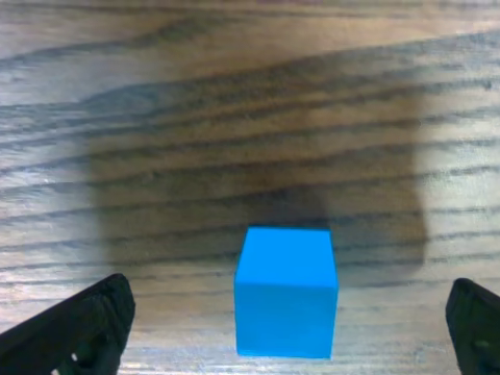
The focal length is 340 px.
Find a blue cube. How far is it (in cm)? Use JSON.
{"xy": [285, 279], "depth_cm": 8.2}
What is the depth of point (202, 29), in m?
0.083
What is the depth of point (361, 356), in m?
0.124
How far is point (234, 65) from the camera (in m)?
0.086
